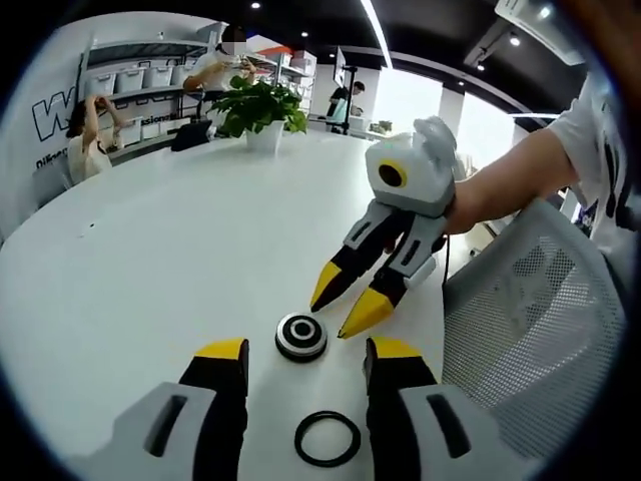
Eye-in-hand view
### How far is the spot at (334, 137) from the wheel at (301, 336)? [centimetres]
148.5

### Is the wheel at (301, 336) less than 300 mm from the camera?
yes

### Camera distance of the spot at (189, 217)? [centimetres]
30.7

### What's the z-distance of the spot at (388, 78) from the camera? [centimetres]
364.4

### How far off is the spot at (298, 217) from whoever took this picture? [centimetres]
34.8

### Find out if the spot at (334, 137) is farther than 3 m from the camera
no

